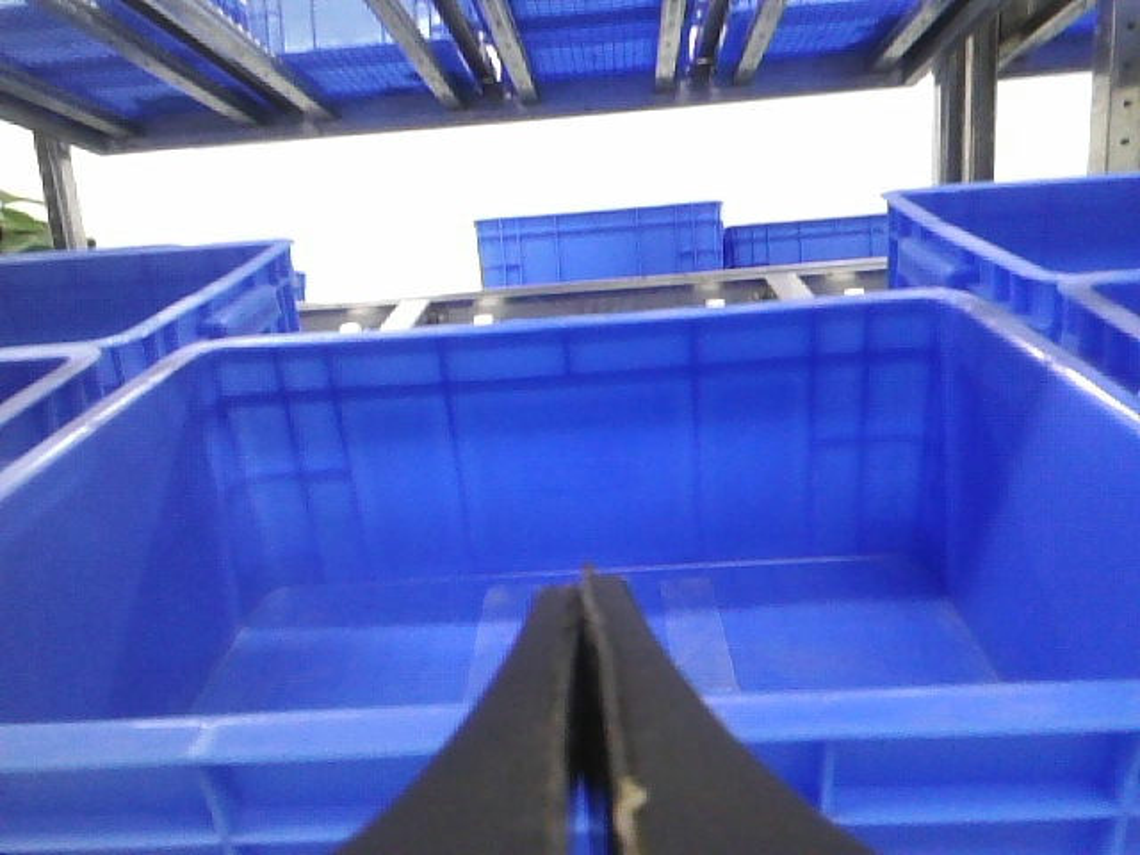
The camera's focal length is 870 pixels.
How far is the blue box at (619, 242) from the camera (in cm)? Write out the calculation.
Actual size ≈ 41.8 cm
Endpoints: (480, 254), (721, 235)
Size in pixels = √((721 − 480)² + (254 − 235)²) = 242 px
Distance from the camera = focal length × actual size / size in pixels = 870 × 41.8 / 242 = 150.3 cm
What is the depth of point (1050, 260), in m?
0.783
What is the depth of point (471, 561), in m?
0.533
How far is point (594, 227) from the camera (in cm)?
151.1
